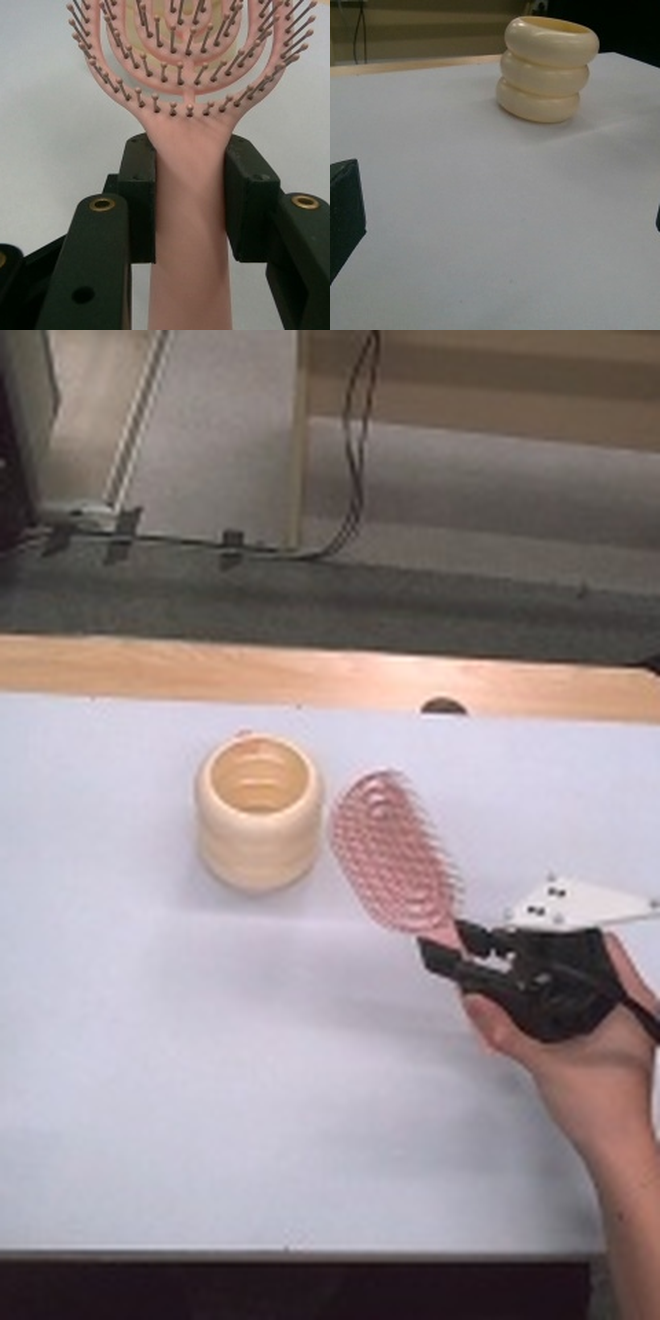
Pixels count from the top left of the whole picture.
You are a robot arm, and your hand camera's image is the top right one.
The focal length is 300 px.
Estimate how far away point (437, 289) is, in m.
0.162
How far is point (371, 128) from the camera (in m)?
0.293
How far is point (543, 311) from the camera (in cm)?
15.9
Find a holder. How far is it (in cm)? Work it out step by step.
Location: (546, 69)
Endpoints: (501, 63), (588, 77)
Span in the image = √((588 − 501)² + (77 − 63)²) = 88 px
Actual span ≈ 9.7 cm
Depth = focal length × actual span ÷ span in the image = 300 × 9.7 ÷ 88 = 33.1 cm
